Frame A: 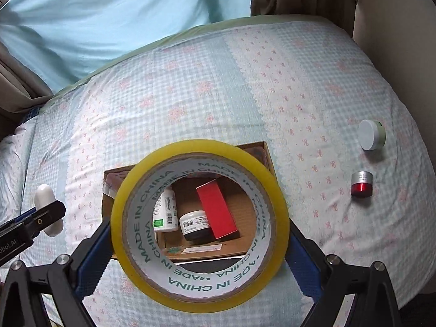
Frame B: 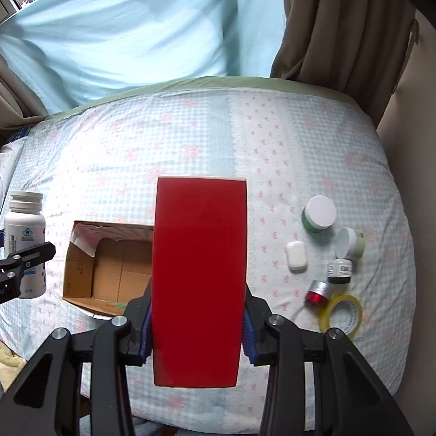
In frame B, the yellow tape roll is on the right.
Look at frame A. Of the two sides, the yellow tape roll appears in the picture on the left.
